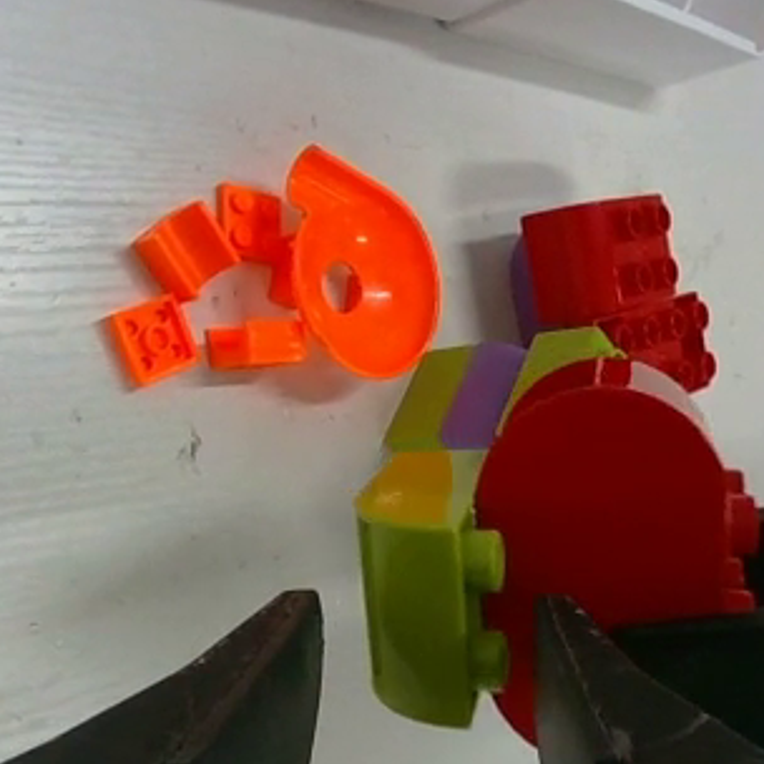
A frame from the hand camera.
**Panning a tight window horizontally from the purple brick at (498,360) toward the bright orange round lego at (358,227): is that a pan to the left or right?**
Left

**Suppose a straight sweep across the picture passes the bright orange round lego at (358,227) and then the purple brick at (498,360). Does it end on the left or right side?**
Right

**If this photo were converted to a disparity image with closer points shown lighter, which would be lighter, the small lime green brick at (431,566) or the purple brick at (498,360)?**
The small lime green brick

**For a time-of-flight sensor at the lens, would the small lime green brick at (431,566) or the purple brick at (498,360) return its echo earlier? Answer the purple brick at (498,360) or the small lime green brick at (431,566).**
The small lime green brick

